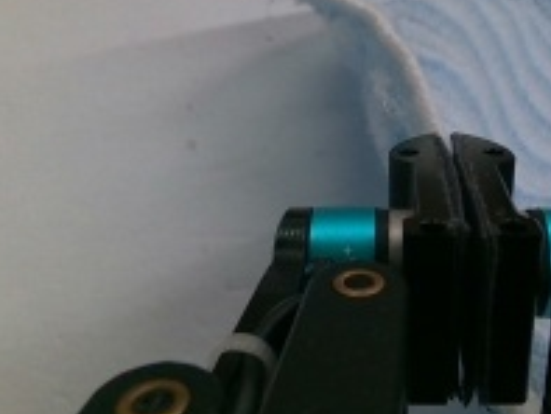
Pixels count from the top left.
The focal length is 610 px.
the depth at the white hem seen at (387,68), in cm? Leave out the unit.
16.6
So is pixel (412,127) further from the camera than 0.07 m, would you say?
yes
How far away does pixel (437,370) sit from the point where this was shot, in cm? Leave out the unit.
7.9
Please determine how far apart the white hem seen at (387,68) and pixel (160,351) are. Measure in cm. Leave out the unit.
9.3
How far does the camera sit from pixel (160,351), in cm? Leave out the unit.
13.1
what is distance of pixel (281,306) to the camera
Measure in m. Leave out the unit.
0.077
